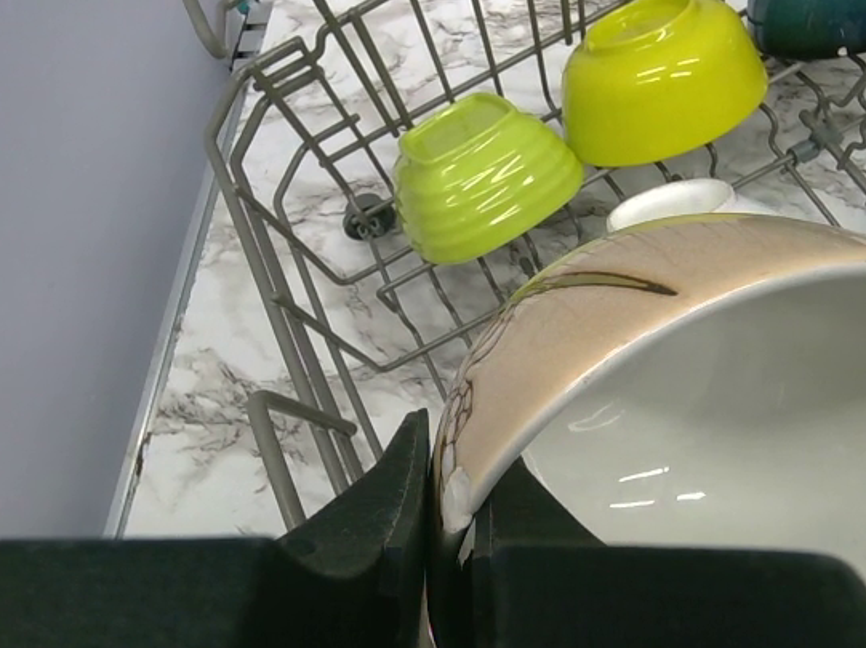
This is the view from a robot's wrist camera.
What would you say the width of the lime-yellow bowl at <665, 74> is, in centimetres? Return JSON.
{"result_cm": 9.9}
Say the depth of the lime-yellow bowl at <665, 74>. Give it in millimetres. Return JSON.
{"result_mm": 304}
